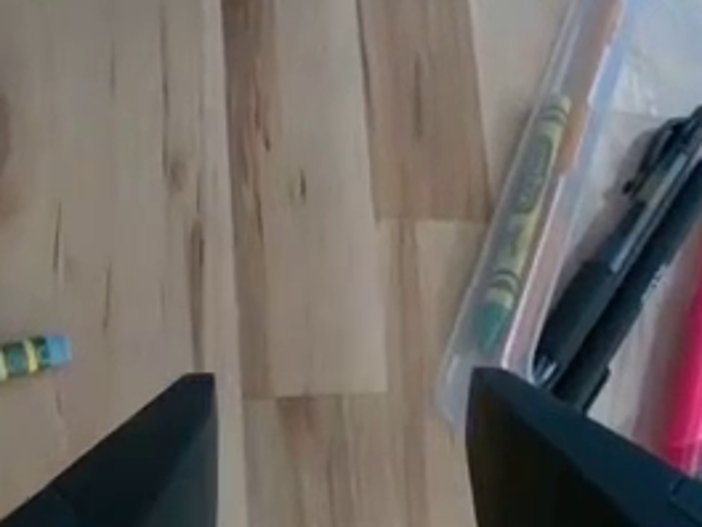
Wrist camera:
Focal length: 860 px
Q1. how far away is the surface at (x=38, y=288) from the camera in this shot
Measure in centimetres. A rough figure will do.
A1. 19 cm

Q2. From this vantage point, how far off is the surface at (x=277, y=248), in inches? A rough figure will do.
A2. 9 in

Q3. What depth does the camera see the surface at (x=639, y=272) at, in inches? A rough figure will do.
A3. 11 in

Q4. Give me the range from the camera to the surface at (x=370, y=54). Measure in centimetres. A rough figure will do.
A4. 26 cm

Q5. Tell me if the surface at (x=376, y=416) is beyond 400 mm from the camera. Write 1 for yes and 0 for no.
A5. 0

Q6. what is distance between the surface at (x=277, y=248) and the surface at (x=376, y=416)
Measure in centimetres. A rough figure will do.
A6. 5 cm

